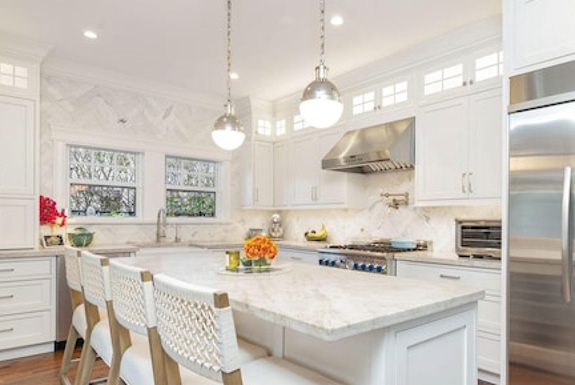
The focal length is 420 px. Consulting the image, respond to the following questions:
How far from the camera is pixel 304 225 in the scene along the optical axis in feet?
18.2

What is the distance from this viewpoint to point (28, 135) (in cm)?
396

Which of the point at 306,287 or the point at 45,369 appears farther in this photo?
the point at 45,369

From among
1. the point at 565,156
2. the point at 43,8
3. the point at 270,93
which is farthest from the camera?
the point at 270,93

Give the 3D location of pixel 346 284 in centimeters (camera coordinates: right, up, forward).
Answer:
(28, -42, 188)

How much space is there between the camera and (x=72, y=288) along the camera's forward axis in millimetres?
2679

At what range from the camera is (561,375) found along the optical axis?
209cm

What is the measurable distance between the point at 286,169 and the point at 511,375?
138 inches

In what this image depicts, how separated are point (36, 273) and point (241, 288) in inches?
110

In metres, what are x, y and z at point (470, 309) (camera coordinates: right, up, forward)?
(0.75, -0.48, 1.61)

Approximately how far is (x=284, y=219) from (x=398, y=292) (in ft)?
14.0

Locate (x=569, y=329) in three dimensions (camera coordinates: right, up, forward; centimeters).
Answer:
(152, -74, 208)

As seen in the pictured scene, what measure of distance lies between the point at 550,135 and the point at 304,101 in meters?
1.38

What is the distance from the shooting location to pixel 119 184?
4860mm

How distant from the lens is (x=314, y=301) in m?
1.48

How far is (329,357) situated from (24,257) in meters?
3.24

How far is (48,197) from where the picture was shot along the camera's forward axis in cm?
434

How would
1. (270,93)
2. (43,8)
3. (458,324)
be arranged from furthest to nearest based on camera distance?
(270,93)
(43,8)
(458,324)

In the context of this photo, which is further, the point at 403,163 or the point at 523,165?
the point at 403,163

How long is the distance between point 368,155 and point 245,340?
92.4 inches

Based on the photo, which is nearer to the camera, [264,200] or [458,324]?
[458,324]

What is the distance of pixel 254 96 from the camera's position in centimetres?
531

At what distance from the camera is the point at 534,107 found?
7.58 feet
